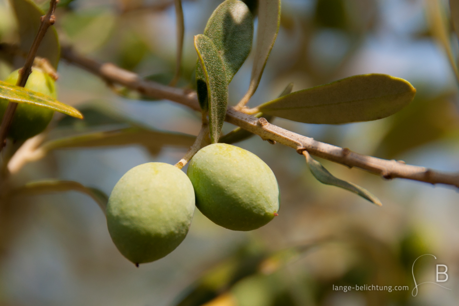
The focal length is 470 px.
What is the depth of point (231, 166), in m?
0.10
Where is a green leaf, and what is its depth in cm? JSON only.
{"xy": [344, 100], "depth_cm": 11.3}
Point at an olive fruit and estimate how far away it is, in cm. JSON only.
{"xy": [150, 211], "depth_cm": 9.7}
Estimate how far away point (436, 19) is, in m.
0.15
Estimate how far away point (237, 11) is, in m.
0.12
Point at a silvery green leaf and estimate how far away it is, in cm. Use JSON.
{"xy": [213, 83], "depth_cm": 10.9}
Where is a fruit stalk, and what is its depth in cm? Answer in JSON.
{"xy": [195, 146], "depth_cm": 11.4}
